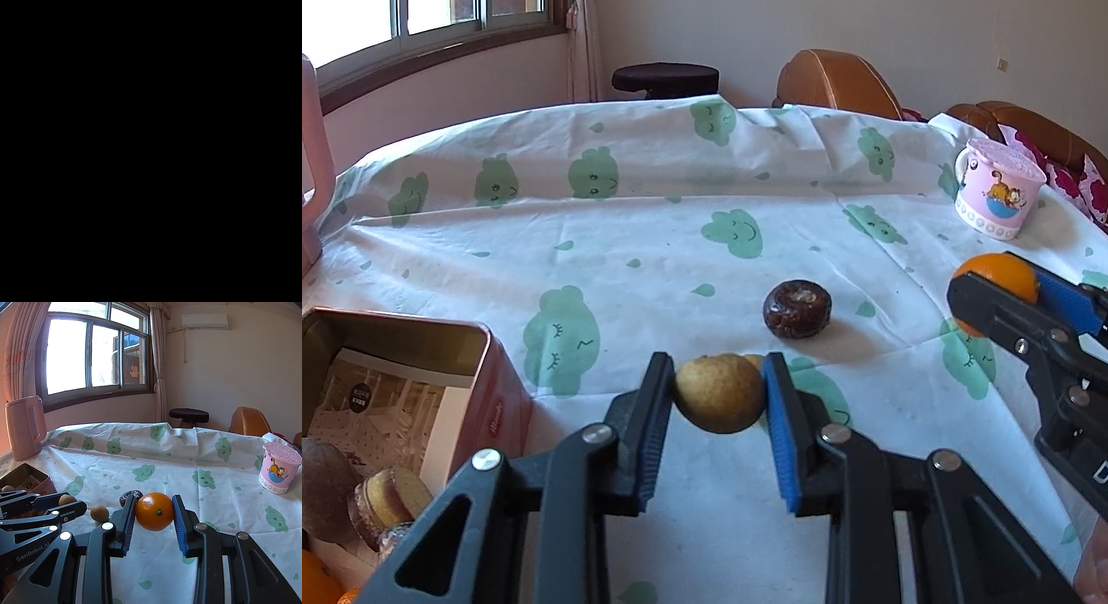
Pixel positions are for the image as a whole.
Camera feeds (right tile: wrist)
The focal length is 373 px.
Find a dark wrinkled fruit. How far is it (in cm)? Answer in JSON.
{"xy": [796, 308], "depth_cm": 18.7}
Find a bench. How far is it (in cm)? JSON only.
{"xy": [637, 243], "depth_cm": 25.2}
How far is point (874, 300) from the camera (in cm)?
22.3
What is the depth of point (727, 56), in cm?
207.4
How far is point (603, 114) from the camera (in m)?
0.316
